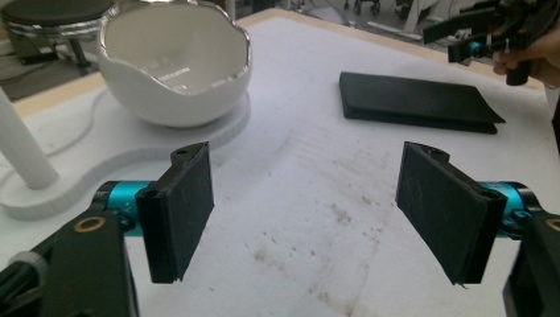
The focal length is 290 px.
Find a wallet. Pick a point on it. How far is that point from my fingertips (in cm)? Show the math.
Where the fingertips would meet: at (304, 177), depth ≈ 11.4 cm
Wallet: at (382, 98), depth ≈ 35.4 cm
Ahead = object depth - fingertip depth = 35.4 - 11.4 = 24.0 cm
Right of the fingertips ≈ 11.7 cm
Down from the fingertips ≈ -8.2 cm
Straight-line distance = sqrt(ahead^2 + right^2 + down^2) = sqrt(24.0^2 + 11.7^2 + (-8.2)^2) = 27.9 cm
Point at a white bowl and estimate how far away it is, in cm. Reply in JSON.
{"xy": [173, 48], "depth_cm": 30.6}
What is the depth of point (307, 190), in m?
0.256
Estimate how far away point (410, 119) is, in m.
0.342
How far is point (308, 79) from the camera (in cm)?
41.3
